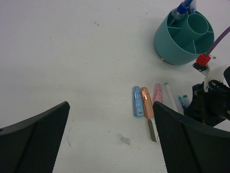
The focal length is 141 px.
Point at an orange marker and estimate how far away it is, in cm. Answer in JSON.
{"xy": [146, 102], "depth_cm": 38.2}
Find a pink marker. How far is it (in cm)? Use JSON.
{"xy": [158, 93], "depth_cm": 39.9}
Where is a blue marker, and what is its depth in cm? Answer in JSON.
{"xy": [137, 101], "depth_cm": 37.7}
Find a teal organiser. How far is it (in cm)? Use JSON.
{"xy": [176, 50], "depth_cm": 36.3}
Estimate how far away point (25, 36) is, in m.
0.369
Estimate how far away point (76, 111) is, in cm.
35.0
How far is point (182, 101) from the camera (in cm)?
41.7
